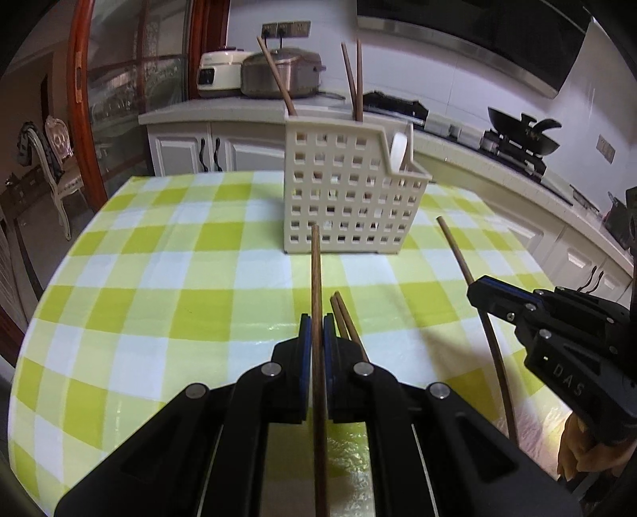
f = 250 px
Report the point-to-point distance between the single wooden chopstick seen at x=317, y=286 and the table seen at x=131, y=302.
about 197 mm

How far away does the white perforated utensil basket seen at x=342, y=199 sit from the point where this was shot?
about 229 mm

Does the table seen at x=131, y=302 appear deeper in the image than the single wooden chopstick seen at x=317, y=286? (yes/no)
yes

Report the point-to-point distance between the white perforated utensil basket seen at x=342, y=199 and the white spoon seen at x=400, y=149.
about 101 mm

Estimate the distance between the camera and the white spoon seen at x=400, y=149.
about 250 mm

